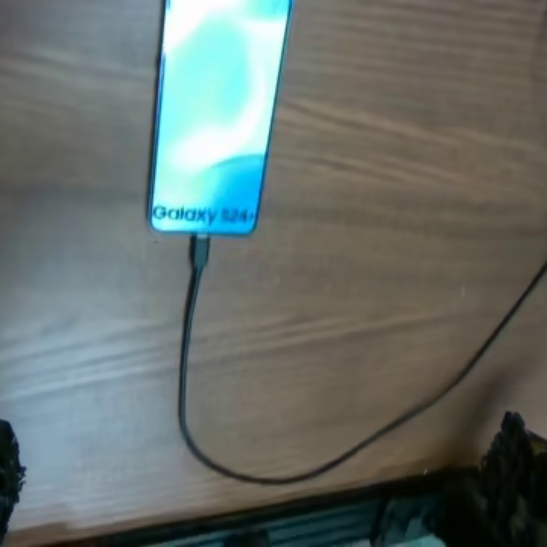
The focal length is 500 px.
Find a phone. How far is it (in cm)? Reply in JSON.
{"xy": [219, 114], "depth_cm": 30.7}
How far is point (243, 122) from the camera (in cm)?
31.4
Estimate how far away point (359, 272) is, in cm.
40.8
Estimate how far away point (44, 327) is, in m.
0.327
